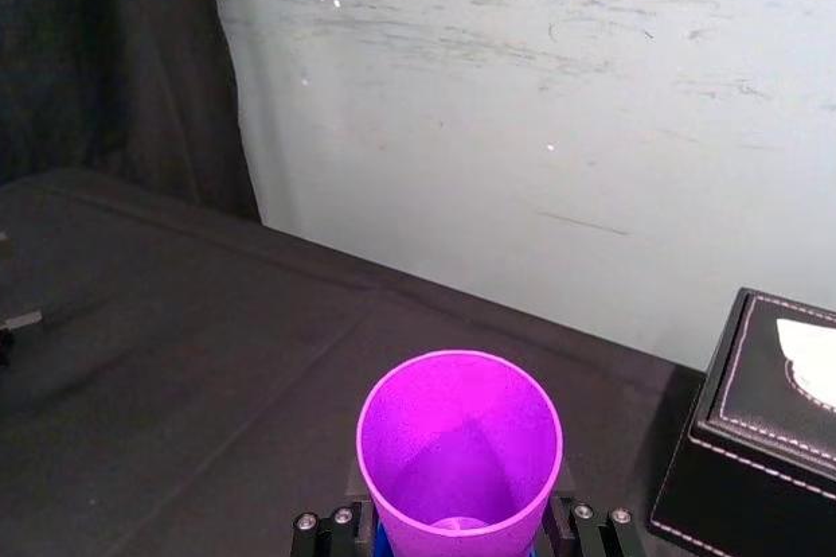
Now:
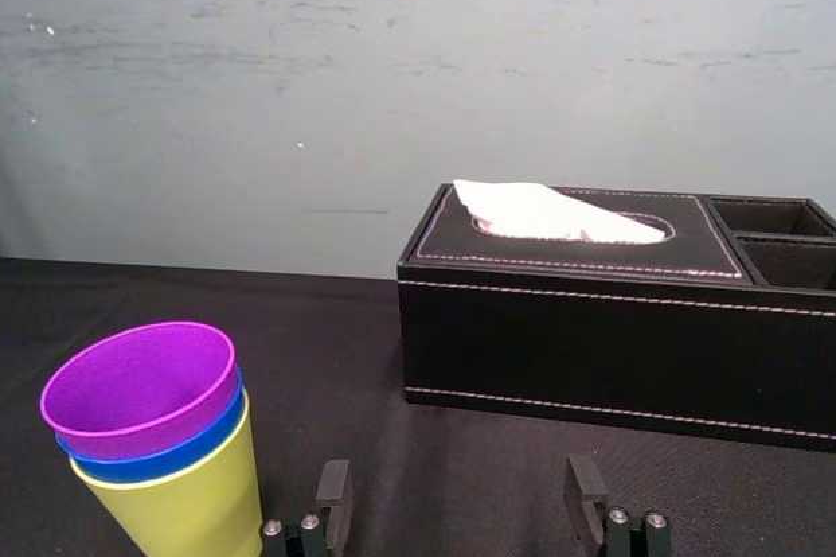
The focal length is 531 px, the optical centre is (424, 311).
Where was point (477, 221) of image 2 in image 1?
[792, 371]
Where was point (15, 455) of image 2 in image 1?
[282, 467]
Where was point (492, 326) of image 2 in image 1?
[790, 517]
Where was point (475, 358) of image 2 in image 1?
[751, 532]
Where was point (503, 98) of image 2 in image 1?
[815, 140]
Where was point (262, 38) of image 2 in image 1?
[540, 33]
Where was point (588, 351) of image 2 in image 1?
out of view
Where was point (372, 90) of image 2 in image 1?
[649, 106]
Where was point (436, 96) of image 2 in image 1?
[725, 124]
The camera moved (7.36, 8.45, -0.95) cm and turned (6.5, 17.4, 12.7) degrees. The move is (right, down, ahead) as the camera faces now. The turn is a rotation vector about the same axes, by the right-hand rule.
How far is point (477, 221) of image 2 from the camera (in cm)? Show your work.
In image 1: (792, 371)
Lens distortion: small
Corrected for the turn = (792, 371) rotated by (-6.5, -17.4, -12.7) degrees = (602, 364)
Shift in y = 364 − 221 = 143 px
Pixels from centre = 364 − 311 = 53 px
Depth = (focal length × move down − pixels from centre × move ahead) / shift = (531 × 8.45 − 53 × (-0.95)) / 143 = (4486.95 − (-50.35)) / 143 = 4537.3 / 143 = 31.7 cm
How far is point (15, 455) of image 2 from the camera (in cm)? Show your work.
In image 1: (282, 467)
Lens distortion: small
Corrected for the turn = (282, 467) rotated by (-6.5, -17.4, -12.7) degrees = (132, 614)
Shift in y = 614 − 455 = 159 px
Pixels from centre = 614 − 311 = 303 px
Depth = (focal length × move down − pixels from centre × move ahead) / shift = (531 × 8.45 − 303 × (-0.95)) / 159 = (4486.95 − (-287.85)) / 159 = 4774.8 / 159 = 30.0 cm
